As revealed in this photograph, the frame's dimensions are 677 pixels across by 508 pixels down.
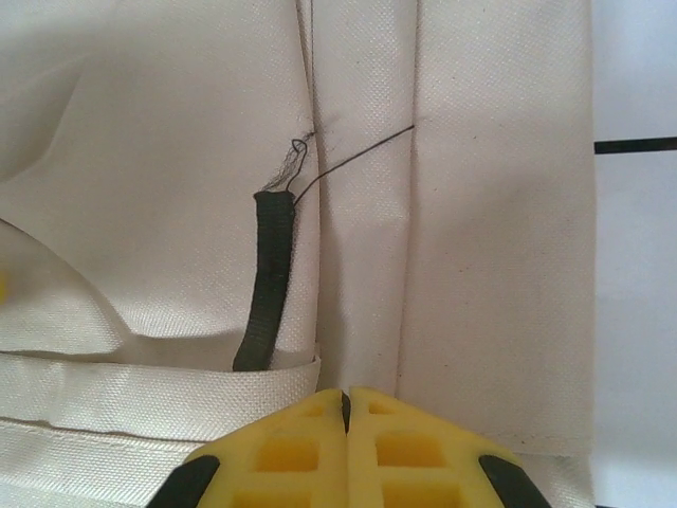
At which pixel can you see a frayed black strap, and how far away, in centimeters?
(270, 286), 11.2 centimeters

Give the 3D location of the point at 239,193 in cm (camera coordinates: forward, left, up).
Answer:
(12.3, 2.9, 1.9)

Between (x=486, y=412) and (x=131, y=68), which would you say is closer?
(x=486, y=412)

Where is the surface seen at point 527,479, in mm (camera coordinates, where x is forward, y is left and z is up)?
(57, -26, -30)

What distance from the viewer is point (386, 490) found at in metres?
0.057

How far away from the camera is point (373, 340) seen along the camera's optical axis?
11.2cm

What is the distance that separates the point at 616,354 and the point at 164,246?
0.132 meters

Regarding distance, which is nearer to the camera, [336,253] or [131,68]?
[336,253]

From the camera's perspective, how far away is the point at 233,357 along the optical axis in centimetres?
11.8

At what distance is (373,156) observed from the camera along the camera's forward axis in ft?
0.382

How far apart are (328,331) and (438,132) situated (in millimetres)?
63

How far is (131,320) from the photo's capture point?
0.415 ft

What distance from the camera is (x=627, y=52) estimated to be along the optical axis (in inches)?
4.90

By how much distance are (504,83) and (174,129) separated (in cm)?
10.0

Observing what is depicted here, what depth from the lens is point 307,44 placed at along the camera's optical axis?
12.4 centimetres

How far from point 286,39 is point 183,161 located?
0.048m

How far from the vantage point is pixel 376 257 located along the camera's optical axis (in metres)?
0.114
